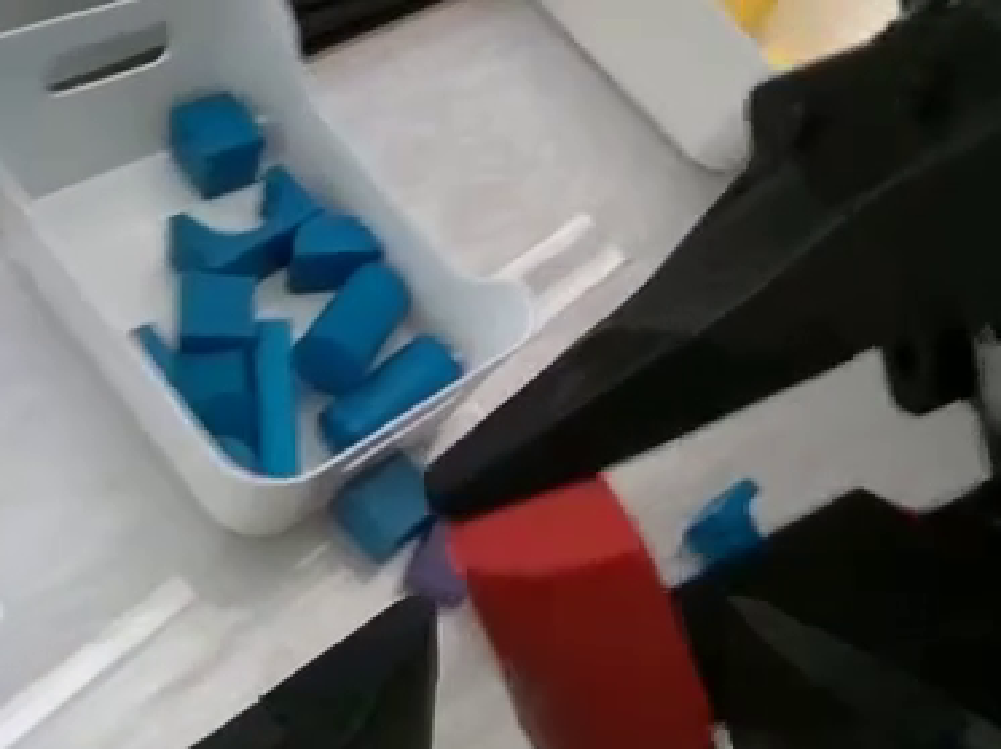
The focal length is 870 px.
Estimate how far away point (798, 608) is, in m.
0.127
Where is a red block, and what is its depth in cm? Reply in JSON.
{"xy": [554, 562], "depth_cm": 9.9}
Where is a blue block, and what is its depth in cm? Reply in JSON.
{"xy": [213, 132], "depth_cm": 37.5}
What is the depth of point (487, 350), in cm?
36.2
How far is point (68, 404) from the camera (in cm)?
34.8
